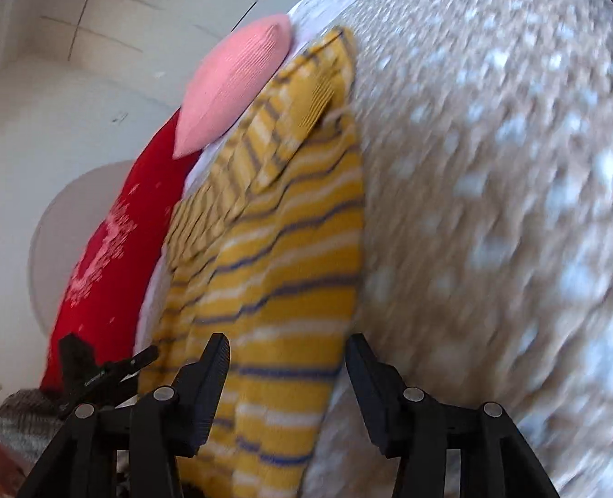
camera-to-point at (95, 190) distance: 138.4 cm
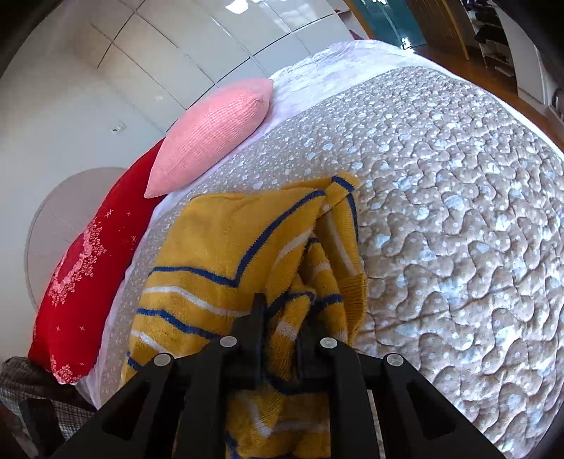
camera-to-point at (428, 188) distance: 12.8 cm
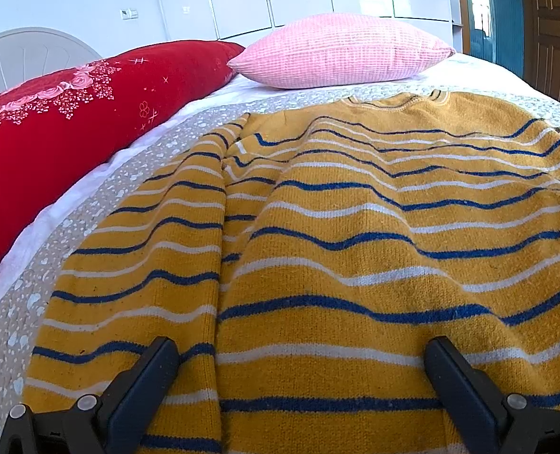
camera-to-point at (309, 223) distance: 14.3 cm
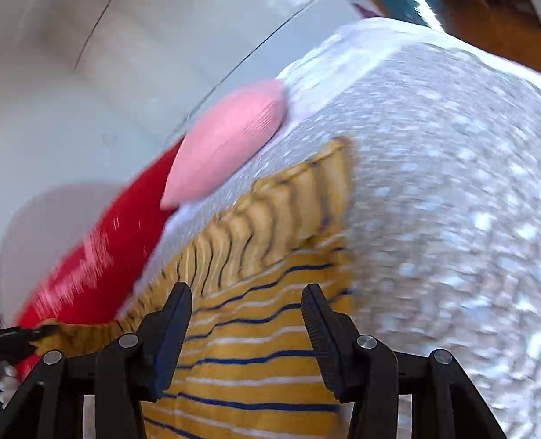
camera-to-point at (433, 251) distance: 15.3 cm
